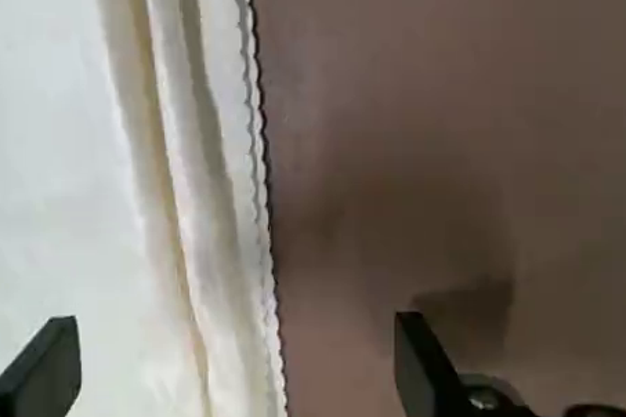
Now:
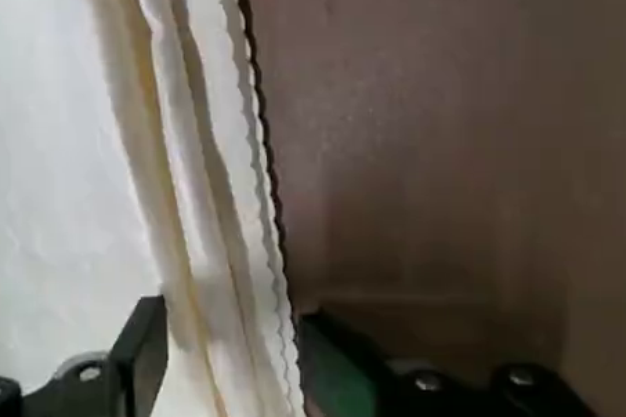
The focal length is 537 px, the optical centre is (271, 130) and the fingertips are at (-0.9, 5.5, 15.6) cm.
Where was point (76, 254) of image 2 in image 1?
[34, 200]
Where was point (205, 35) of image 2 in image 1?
out of view
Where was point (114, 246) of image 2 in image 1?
[84, 185]
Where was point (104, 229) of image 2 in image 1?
[73, 171]
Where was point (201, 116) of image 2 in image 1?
[194, 57]
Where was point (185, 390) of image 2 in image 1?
[160, 327]
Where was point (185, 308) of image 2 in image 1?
[166, 249]
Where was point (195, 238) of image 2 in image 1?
[181, 178]
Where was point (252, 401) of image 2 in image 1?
[234, 345]
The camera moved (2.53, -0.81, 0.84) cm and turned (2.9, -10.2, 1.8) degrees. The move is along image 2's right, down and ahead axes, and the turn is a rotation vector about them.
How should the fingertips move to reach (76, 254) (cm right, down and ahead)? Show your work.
Same point in image 1: (34, 200)
Lens distortion: small
With the camera's turn undone = (34, 200) rotated by (-2.9, 10.2, -1.8) degrees = (142, 229)
Parallax in x = 142 − 76 = 66 px
Pixels from centre = 142 − 271 = -129 px
Depth = (focal length × move right − pixels from centre × move ahead) ÷ parallax = (537 × 2.53 − (-129) × 0.84) ÷ 66 = (1358.61 − (-108.36)) ÷ 66 = 1466.97 ÷ 66 = 22.2 cm
Right of the camera = (x − centre x) × depth ÷ focal length = (76 − 271) × 22.2 ÷ 537 = -8.1 cm
Down from the camera = (y − centre y) × depth ÷ focal length = (254 − 130) × 22.2 ÷ 537 = 5.1 cm
Offset = (right, down, depth) − fingertips = (-8.1, 5.1, 22.2) − (-0.9, 5.5, 15.6) = (-7.2, -0.4, 6.6) cm
Would the fingertips close on that exact spot? no
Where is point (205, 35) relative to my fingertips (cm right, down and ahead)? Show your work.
Same point in image 1: out of view, so can't triangulate
Depth by eye ≈ 14.0 cm
Right of the camera = (x − centre x) × depth ÷ focal length = (205 − 271) × 14.0 ÷ 537 = -1.7 cm
Down from the camera = (y − centre y) × depth ÷ focal length = (35 − 130) × 14.0 ÷ 537 = -2.5 cm
Offset = (right, down, depth) − fingertips = (-1.7, -2.5, 14.0) − (-0.9, 5.5, 15.6) = (-0.8, -8.0, -1.6) cm
Would the fingertips close on that exact spot? no
